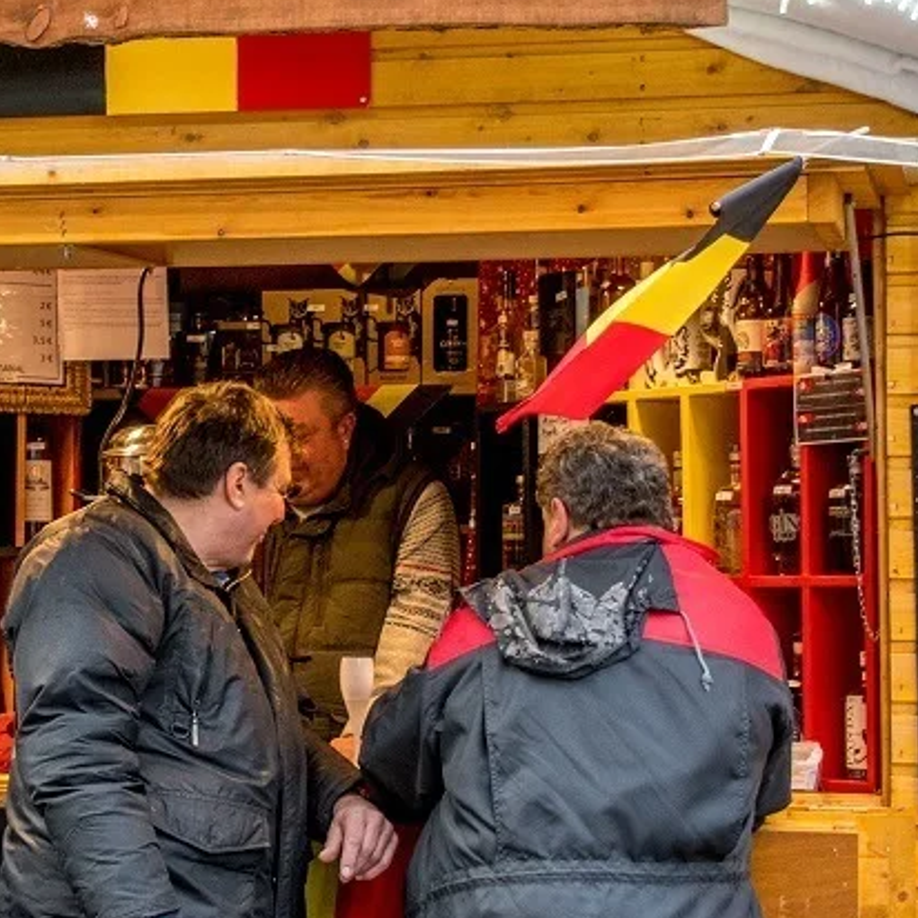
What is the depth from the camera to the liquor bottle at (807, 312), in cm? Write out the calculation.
Opposite edges: (807, 251), (801, 374)
Real size parallel to the image plane ≈ 31.1 cm
Size in the image = sqrt((807 - 801)^2 + (374 - 251)^2) = 123 px
Focal length ≈ 2690 px
Depth = focal length * real size / size in the image = 2690 * 31.1 / 123 = 680.2 cm
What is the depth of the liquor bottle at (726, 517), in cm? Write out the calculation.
Opposite edges: (730, 446), (732, 574)
Real size parallel to the image plane ≈ 34.9 cm
Size in the image = sqrt((732 - 730)^2 + (574 - 446)^2) = 128 px
Depth = focal length * real size / size in the image = 2690 * 34.9 / 128 = 733.4 cm
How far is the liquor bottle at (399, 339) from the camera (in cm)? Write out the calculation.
Opposite edges: (396, 297), (396, 381)
Real size parallel to the image plane ≈ 26.0 cm
Size in the image = 381 - 297 = 84 px
Depth = focal length * real size / size in the image = 2690 * 26.0 / 84 = 832.6 cm
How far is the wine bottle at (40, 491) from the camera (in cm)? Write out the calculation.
Opposite edges: (33, 429), (33, 539)
Real size parallel to the image plane ≈ 34.4 cm
Size in the image = 539 - 429 = 110 px
Depth = focal length * real size / size in the image = 2690 * 34.4 / 110 = 841.2 cm
